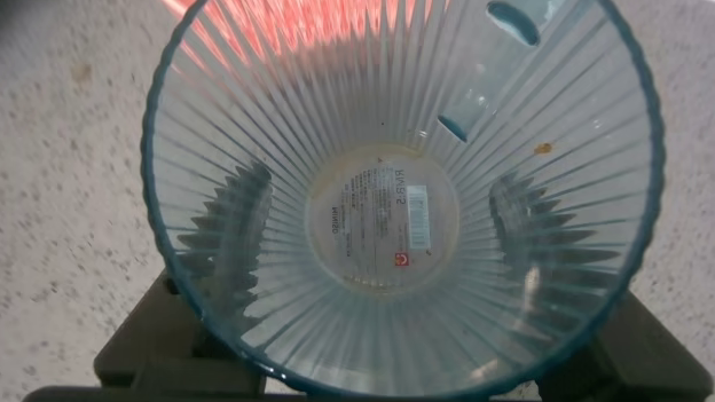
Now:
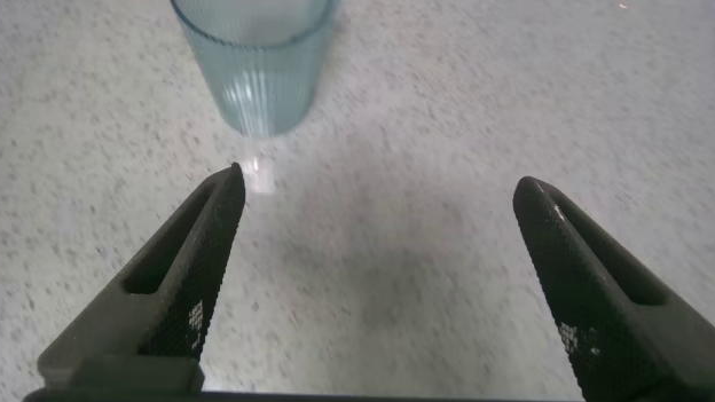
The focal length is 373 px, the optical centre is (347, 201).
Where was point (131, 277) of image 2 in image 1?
on the gripper
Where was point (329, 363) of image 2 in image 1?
out of view
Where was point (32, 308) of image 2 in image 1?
out of view
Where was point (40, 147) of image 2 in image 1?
[33, 377]
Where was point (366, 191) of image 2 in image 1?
out of view
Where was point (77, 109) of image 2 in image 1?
[86, 310]
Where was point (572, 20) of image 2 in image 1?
out of view
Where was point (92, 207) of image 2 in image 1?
out of view
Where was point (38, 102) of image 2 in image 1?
[32, 301]
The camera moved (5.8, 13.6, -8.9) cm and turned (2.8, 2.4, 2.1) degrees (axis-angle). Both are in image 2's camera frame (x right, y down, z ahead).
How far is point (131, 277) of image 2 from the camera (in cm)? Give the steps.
Match in image 1: it moves with the camera, so can't triangulate
Depth: about 7.9 cm
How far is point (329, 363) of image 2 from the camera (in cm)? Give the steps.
Match in image 1: out of view, so can't triangulate
Depth: about 24.0 cm
